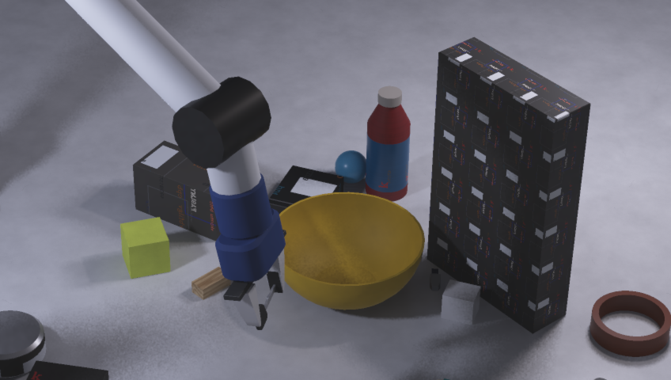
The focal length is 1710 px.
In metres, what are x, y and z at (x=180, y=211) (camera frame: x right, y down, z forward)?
(-0.193, 0.027, 2.139)

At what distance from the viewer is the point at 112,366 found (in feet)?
6.356

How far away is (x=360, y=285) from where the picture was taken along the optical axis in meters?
1.946

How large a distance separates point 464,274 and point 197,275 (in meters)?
0.323

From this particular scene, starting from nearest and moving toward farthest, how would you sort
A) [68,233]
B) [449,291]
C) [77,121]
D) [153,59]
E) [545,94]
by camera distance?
1. [153,59]
2. [545,94]
3. [449,291]
4. [68,233]
5. [77,121]

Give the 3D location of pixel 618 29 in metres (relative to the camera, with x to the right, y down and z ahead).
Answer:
(0.425, -0.241, 2.578)

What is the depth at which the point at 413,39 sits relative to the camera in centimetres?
254.7

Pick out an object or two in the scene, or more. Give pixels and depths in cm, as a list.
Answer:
- box (175, 190): 212.4 cm
- key (264, 307): 182.1 cm

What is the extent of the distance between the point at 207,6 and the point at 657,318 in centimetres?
93.9

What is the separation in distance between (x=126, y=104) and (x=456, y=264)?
0.584 m

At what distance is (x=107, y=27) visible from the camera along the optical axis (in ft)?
5.646

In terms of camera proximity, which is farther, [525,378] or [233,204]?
[525,378]

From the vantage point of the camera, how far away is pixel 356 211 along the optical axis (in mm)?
2102

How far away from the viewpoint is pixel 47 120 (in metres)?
2.351

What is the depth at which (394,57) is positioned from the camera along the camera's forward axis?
8.211 feet

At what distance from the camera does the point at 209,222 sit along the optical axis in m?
2.119

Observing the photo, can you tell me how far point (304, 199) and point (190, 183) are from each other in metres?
0.149

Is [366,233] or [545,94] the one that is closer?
[545,94]
